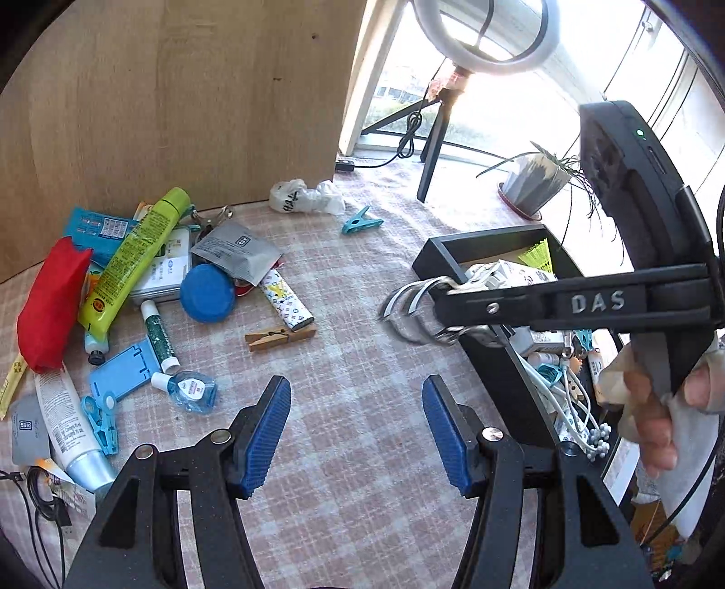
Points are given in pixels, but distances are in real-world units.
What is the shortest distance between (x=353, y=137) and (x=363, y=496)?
0.477 metres

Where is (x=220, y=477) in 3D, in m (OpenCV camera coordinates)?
(-0.037, 0.046, 0.058)

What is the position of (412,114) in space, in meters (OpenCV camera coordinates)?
(0.082, -0.294, 0.347)

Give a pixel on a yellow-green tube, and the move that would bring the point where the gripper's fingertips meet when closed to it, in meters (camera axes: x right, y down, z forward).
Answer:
(136,258), offset (-0.189, -0.076, 0.049)

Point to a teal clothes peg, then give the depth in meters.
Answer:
(360, 221), 0.318 meters

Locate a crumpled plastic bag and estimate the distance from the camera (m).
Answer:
(306, 196), 0.295 m

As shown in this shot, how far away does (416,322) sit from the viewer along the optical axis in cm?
27.6

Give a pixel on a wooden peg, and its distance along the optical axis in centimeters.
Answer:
[279, 338], 21.7 centimeters

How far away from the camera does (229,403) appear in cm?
18.9

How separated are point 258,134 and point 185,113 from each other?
88 mm

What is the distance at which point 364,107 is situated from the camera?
35.1 centimetres

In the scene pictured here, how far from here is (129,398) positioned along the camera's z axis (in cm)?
16.1

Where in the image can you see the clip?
(415, 313)

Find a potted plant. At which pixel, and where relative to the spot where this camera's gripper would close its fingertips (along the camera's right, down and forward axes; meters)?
(537, 181), offset (0.358, -0.284, 0.300)

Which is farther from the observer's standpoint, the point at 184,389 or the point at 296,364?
the point at 296,364

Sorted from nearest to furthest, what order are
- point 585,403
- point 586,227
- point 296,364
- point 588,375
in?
point 296,364 < point 585,403 < point 588,375 < point 586,227

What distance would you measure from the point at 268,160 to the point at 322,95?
97 millimetres

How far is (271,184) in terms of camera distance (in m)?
0.299

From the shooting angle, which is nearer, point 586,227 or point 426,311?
point 426,311

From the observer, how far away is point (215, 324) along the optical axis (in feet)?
0.717

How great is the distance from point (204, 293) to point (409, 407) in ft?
0.646

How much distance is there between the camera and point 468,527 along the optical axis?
176 millimetres

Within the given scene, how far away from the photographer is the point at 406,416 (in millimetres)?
223
